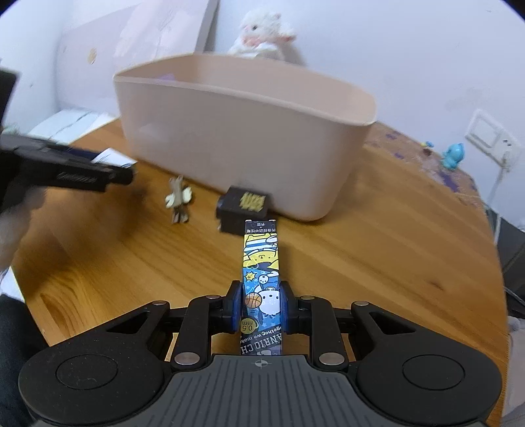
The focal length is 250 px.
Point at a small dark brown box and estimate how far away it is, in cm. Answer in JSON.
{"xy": [244, 209], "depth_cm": 20.0}
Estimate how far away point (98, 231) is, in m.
0.200
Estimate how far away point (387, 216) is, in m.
0.272
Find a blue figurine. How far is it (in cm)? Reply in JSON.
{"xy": [453, 156], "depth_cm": 41.6}
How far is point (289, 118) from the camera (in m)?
0.159
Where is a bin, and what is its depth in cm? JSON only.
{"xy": [236, 131], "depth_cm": 18.2}
